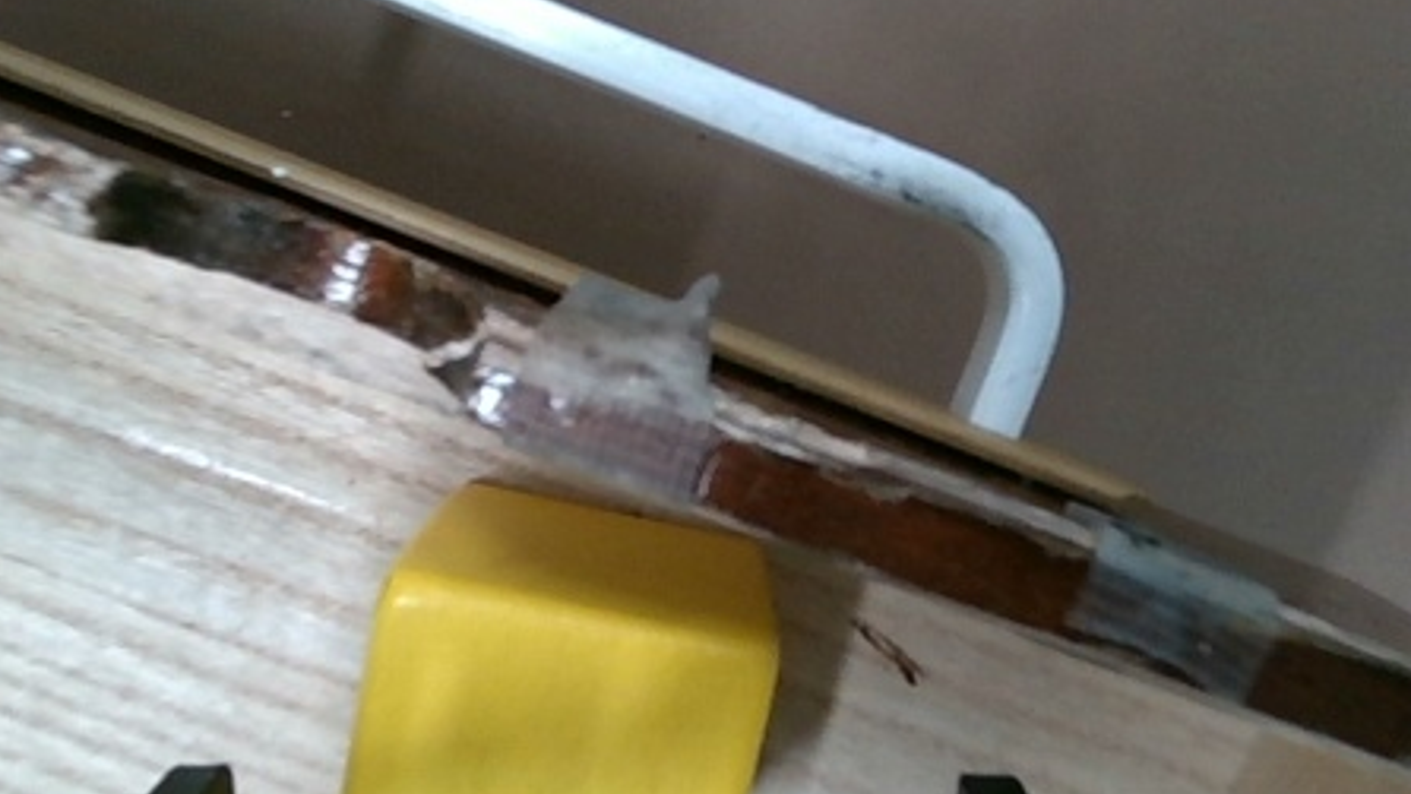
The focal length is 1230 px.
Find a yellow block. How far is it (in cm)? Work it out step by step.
Pixel: (571, 669)
Edge pixels: (361, 706), (749, 784)
Apparent size = sqrt((749 - 361)^2 + (784 - 706)^2) = 396 px
Actual size ≈ 4.8 cm
Depth = focal length * actual size / apparent size = 1230 * 4.8 / 396 = 14.9 cm
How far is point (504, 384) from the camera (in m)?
0.126
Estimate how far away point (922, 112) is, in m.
0.292
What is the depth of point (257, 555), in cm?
19.4
